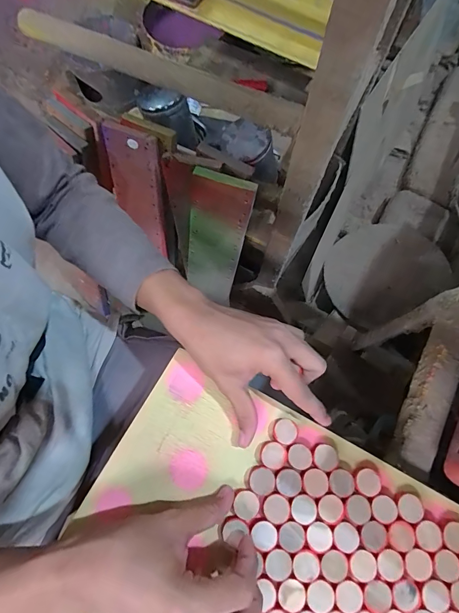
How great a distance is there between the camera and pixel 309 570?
0.276m

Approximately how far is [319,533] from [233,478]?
0.266 ft

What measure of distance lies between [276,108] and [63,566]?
446mm

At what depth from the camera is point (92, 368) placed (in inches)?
17.62

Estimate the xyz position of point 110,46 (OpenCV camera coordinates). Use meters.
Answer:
(-0.140, -0.306, 0.406)

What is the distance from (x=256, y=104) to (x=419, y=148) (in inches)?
40.94

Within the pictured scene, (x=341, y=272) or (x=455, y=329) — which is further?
(x=341, y=272)

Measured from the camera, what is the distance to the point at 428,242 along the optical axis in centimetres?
97.7

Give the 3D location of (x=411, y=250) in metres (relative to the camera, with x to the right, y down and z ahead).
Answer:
(0.509, -0.157, 0.964)

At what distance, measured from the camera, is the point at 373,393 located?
0.621m

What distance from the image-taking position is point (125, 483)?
11.92 inches

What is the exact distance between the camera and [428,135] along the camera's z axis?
1177mm

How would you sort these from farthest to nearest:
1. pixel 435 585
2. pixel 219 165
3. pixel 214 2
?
pixel 214 2, pixel 219 165, pixel 435 585

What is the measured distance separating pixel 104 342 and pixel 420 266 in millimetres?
795

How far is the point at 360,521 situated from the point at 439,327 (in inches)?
9.06

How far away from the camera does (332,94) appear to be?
12.26 inches

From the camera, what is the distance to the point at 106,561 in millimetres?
231

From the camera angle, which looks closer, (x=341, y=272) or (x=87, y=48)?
(x=87, y=48)

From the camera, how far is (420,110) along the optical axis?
1260mm

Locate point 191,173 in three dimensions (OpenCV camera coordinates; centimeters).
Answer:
(-5.3, -18.5, 48.1)

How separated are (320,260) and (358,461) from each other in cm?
75.4

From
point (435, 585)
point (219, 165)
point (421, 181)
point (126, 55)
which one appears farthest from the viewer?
point (421, 181)

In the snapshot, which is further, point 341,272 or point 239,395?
point 341,272
